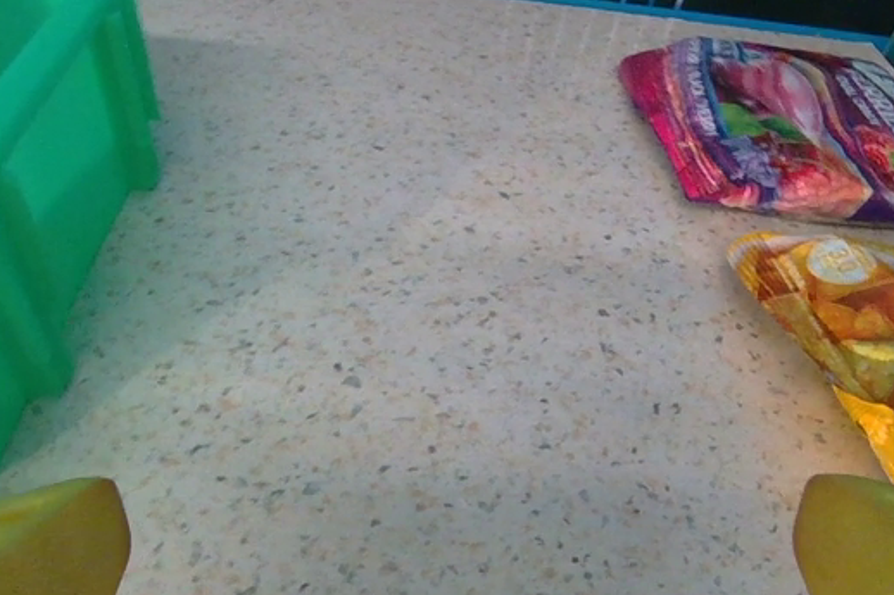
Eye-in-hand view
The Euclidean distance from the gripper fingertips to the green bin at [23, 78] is 148 millimetres.
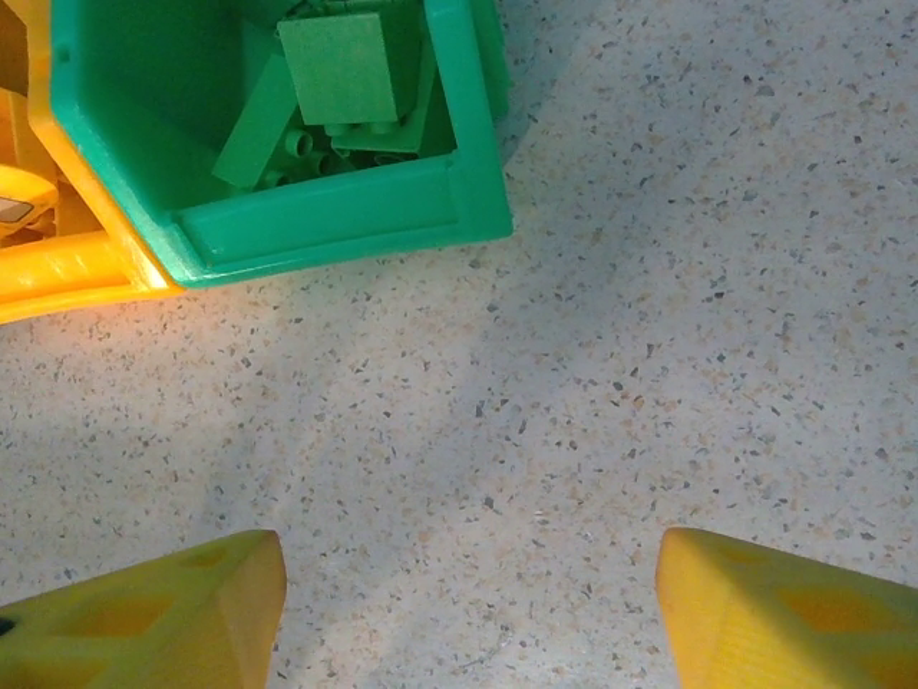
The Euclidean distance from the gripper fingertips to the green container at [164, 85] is 183 millimetres.
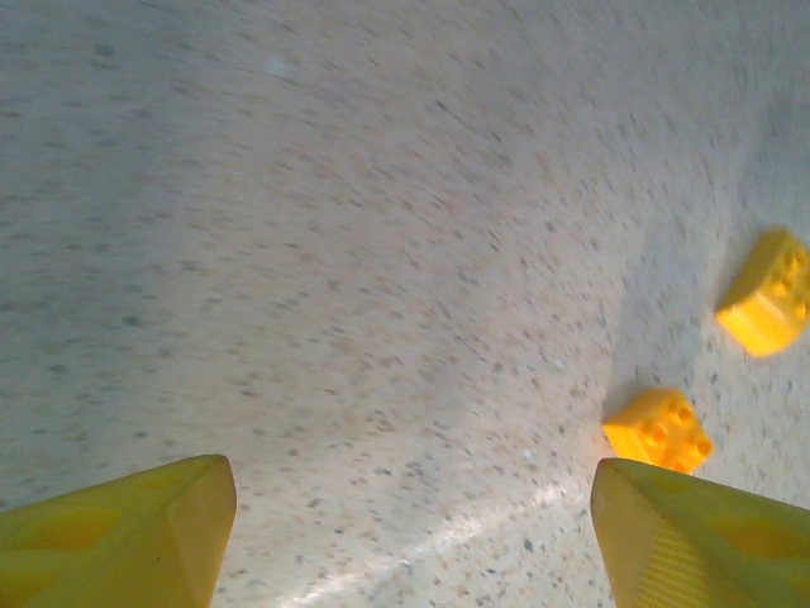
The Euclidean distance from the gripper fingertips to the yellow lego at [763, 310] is 222 millimetres.
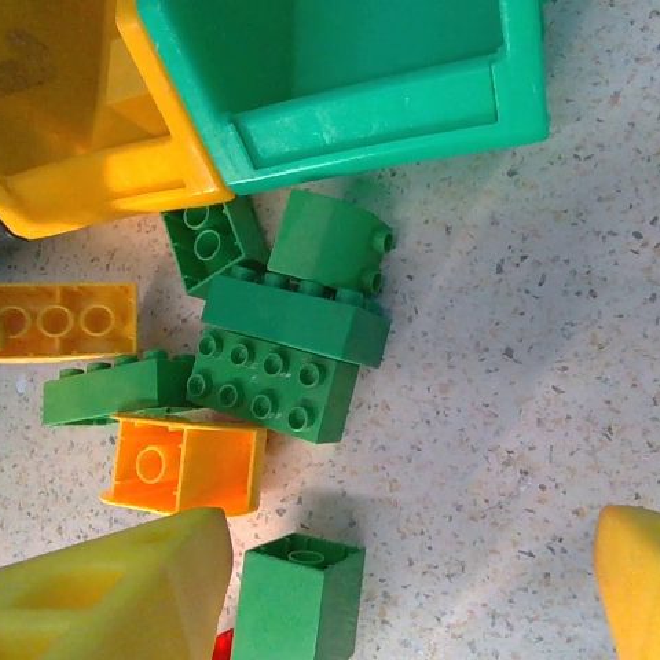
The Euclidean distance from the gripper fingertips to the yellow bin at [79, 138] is 279 millimetres.
